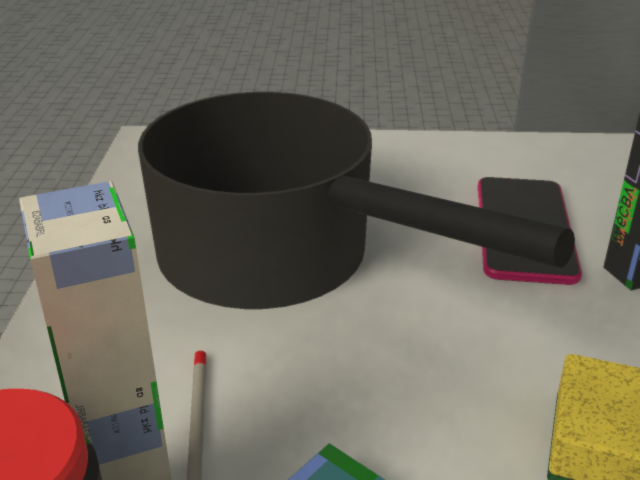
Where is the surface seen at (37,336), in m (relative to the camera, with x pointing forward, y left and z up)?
(0.544, 0.192, -0.066)

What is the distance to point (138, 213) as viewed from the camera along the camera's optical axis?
679 millimetres

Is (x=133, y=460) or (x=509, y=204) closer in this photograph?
(x=133, y=460)

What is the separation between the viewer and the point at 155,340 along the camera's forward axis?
1.774ft

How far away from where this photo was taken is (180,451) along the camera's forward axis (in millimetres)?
459

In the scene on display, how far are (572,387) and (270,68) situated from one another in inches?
123.18

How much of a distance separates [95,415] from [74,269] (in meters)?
0.076

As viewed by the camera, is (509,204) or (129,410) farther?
(509,204)

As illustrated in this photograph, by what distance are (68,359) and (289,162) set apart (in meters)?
0.385

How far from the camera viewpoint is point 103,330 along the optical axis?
1.063 ft

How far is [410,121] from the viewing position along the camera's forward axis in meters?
2.997

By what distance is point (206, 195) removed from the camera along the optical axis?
52.0 centimetres

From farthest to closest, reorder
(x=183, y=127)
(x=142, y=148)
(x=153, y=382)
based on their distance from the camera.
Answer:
(x=183, y=127), (x=142, y=148), (x=153, y=382)

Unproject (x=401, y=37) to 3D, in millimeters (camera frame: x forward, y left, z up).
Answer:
(3779, -385, 956)

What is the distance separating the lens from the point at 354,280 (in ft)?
1.961

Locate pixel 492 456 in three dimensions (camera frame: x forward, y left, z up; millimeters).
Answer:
(456, -98, -123)

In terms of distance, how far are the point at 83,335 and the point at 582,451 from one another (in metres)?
0.263

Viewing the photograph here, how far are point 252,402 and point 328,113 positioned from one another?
256 mm

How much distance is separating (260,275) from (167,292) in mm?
80

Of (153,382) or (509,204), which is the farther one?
(509,204)

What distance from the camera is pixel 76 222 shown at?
315 millimetres

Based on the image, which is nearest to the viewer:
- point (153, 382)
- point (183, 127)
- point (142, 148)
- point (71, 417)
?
point (71, 417)

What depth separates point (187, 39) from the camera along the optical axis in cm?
376.0
